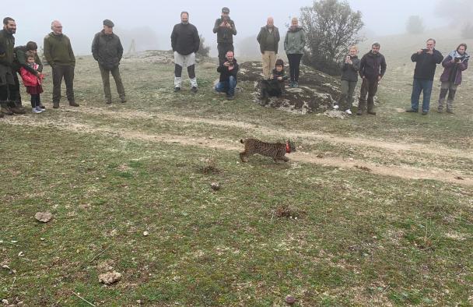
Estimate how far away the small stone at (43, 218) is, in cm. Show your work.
Endpoints: (34, 217), (52, 217)
Actual span ≈ 23.2 cm
Span in pixels = 52 - 34 = 18 px
Focal length ≈ 340 px
Depth = focal length * actual span / span in pixels = 340 * 23.2 / 18 = 438.2 cm
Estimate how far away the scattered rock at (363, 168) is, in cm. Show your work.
Endpoints: (354, 166), (371, 170)
Actual span ≈ 34.9 cm
Span in pixels = sqrt((371 - 354)^2 + (170 - 166)^2) = 17 px
Depth = focal length * actual span / span in pixels = 340 * 34.9 / 17 = 698.0 cm
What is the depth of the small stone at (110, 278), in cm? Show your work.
Endpoints: (98, 281), (121, 274)
Actual span ≈ 23.6 cm
Span in pixels = sqrt((121 - 98)^2 + (281 - 274)^2) = 24 px
Depth = focal length * actual span / span in pixels = 340 * 23.6 / 24 = 334.3 cm
